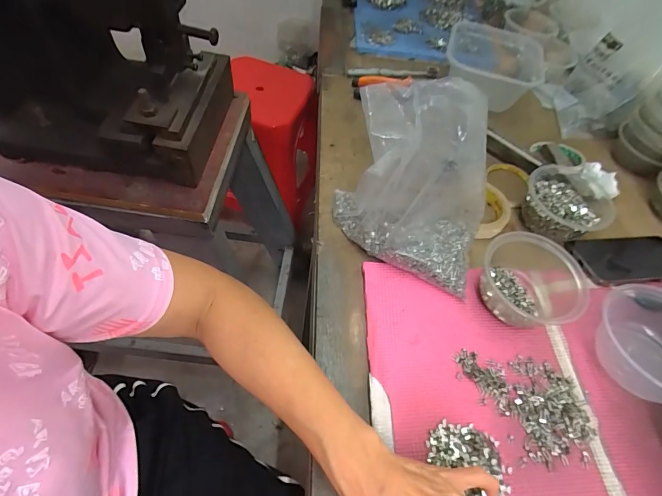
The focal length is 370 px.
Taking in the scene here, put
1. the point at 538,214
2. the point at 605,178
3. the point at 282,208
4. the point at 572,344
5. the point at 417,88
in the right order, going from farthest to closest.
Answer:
the point at 282,208, the point at 605,178, the point at 538,214, the point at 572,344, the point at 417,88

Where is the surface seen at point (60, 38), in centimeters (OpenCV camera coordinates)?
(-31.5, -24.4, 43.7)

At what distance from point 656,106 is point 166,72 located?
2.403 ft

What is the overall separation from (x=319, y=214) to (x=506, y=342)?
0.920ft

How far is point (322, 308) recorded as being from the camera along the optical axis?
1.454 feet

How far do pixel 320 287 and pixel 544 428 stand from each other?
0.279 m

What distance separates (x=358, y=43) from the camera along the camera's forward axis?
766mm

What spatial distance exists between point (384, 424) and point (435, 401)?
0.202 feet

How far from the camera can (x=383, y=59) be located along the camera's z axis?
743mm

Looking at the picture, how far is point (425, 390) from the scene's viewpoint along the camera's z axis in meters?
0.396

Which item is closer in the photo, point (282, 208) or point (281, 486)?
point (281, 486)

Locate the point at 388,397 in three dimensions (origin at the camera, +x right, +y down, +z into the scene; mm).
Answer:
(59, 153, 383)

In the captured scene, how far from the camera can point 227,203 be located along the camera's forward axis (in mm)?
1233

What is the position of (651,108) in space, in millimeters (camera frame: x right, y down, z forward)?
(494, -215, 577)

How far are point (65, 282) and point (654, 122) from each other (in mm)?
780

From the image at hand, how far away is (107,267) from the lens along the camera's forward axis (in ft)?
0.861

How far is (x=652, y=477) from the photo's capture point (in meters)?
0.372

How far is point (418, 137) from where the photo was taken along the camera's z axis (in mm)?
395

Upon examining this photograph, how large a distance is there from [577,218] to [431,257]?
225 mm

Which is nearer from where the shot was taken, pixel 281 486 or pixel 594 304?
pixel 594 304

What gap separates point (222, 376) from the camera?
1.019 metres

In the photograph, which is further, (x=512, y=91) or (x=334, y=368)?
(x=512, y=91)

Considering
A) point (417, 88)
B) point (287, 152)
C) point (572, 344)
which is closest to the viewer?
point (417, 88)
